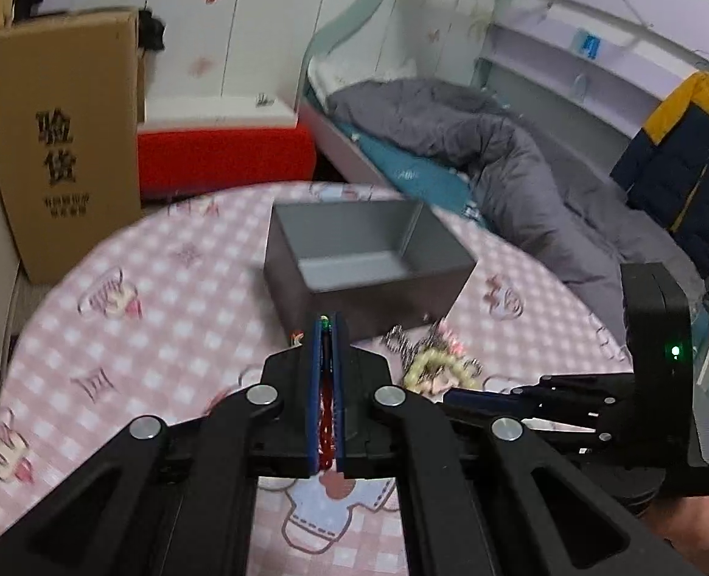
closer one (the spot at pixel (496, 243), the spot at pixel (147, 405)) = the spot at pixel (147, 405)
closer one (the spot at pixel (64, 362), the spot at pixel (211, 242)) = the spot at pixel (64, 362)
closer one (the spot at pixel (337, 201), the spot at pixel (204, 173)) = the spot at pixel (337, 201)
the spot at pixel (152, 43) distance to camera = 998 mm
